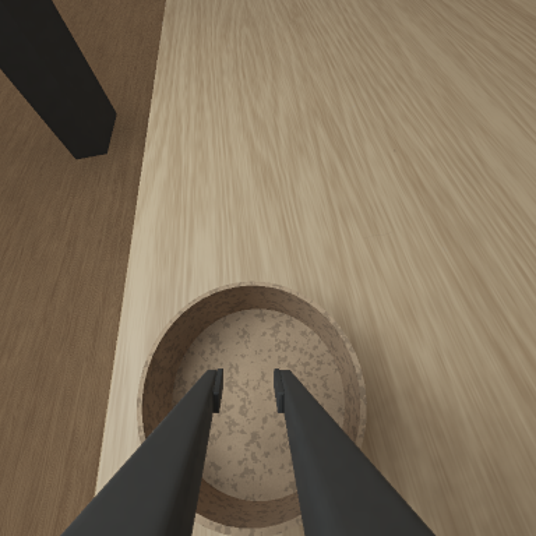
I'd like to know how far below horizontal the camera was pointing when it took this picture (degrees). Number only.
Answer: 61
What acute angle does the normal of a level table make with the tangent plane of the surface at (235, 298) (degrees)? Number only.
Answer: 1
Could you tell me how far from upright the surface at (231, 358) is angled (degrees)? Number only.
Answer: 90
